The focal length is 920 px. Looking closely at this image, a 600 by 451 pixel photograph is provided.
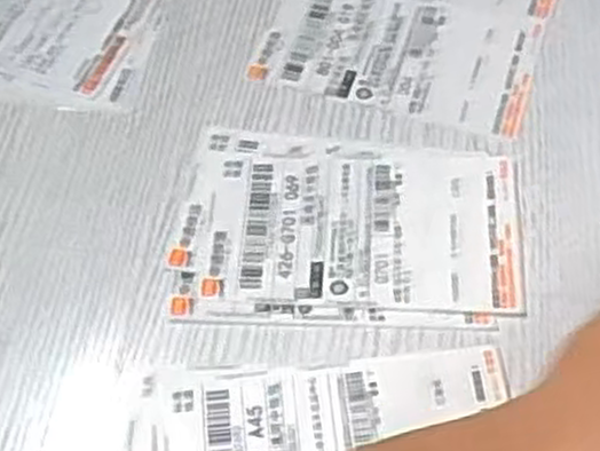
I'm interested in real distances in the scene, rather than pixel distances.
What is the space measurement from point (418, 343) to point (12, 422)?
159 millimetres

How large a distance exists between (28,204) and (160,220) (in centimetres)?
6.0

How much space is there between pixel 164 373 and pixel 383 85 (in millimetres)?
170

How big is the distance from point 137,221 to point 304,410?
0.11 m

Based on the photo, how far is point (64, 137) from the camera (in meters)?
0.42

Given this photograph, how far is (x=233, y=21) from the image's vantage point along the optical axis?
0.45 meters

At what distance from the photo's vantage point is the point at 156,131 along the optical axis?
416 mm

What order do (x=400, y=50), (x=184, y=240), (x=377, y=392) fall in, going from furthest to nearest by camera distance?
(x=400, y=50) > (x=184, y=240) > (x=377, y=392)

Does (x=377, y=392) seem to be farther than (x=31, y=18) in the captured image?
No

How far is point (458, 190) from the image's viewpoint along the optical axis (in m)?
0.39

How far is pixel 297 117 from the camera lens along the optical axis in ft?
1.38

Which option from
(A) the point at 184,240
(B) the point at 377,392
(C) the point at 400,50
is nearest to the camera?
(B) the point at 377,392

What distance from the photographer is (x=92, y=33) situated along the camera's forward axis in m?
0.45

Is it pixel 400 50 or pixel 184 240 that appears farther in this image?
pixel 400 50

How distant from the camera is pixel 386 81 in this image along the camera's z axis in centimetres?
42.9

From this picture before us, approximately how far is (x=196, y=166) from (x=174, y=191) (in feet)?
0.05

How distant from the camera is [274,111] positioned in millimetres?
422

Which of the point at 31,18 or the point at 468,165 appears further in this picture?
the point at 31,18

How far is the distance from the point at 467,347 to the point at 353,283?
0.171ft

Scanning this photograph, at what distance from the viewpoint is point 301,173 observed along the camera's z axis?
40.2 cm

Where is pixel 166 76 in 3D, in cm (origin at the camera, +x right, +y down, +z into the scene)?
(-6.3, -7.1, 43.4)

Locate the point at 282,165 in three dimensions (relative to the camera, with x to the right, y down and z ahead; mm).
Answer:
(-8, -26, 405)

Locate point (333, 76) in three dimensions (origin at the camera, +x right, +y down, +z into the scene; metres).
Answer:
(0.016, -0.070, 0.431)
